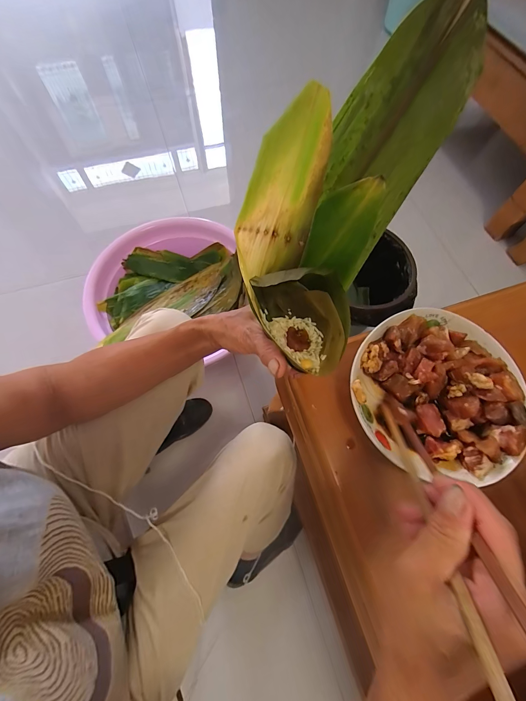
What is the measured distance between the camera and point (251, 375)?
0.872 meters

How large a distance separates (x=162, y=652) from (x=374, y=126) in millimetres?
508

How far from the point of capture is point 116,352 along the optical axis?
307 millimetres

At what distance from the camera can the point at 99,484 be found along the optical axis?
379 millimetres

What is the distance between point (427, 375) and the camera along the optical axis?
29.7cm

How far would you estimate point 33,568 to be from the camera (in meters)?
0.226

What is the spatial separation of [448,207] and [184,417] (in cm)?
121.6

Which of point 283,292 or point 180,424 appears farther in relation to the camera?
point 180,424

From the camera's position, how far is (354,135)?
184mm

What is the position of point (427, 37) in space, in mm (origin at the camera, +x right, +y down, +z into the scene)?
(94, -179, 157)

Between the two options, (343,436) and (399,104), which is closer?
(399,104)

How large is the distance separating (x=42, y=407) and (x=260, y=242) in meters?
0.259

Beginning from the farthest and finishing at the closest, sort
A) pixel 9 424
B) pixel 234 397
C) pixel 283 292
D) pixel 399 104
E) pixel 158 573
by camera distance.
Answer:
pixel 234 397 → pixel 158 573 → pixel 9 424 → pixel 283 292 → pixel 399 104

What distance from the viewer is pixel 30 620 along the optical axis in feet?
0.742

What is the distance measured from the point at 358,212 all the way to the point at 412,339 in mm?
187

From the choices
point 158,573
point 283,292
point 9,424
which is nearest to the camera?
point 283,292

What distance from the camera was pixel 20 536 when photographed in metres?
0.224

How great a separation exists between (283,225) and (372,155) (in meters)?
0.074

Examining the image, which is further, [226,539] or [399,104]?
[226,539]

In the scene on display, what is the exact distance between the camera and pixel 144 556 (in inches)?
14.87

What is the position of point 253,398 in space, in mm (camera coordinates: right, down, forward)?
(-25, 136, 854)

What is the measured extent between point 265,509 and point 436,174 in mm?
1307

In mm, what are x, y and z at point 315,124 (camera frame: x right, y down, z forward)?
(31, -132, 164)
